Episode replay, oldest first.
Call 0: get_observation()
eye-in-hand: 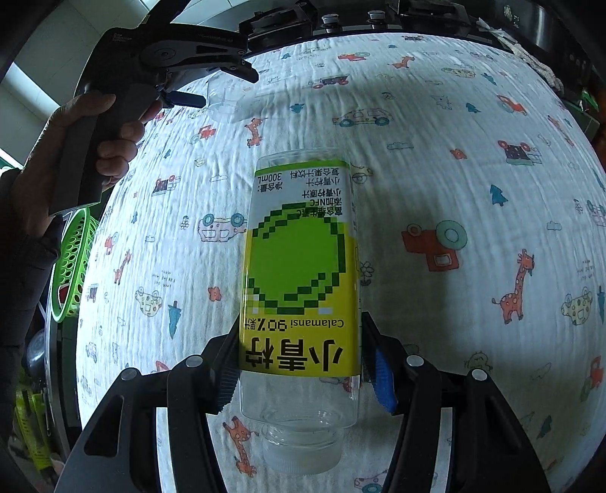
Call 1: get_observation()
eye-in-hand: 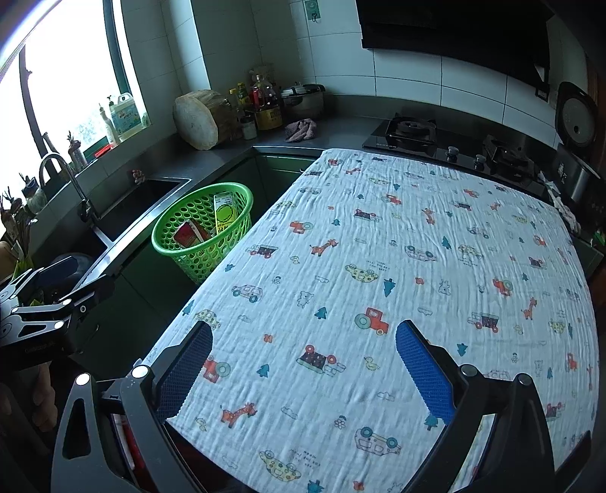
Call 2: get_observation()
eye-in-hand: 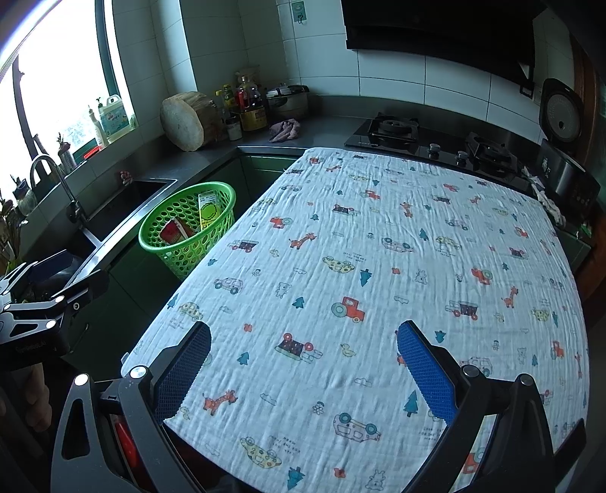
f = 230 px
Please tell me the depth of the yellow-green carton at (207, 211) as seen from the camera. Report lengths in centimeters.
53

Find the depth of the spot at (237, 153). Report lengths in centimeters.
88

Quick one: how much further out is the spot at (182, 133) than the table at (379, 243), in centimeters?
50

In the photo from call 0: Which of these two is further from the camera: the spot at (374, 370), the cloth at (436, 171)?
cloth at (436, 171)

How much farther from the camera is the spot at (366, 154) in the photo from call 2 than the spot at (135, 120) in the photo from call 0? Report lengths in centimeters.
52

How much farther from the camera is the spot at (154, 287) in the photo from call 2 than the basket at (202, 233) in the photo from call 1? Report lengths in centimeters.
18

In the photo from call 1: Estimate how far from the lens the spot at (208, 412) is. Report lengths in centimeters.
23

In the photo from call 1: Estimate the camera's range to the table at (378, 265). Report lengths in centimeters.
35

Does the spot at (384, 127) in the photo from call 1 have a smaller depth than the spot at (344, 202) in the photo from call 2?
No

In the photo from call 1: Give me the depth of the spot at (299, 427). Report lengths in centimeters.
21

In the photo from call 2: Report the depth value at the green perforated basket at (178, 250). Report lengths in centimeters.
45

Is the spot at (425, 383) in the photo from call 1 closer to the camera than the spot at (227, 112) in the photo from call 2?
Yes

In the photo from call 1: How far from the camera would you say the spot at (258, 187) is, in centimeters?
98

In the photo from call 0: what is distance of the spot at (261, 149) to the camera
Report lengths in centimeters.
20

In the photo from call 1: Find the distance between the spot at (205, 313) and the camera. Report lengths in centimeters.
33

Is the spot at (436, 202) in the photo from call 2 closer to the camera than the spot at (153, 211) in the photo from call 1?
Yes

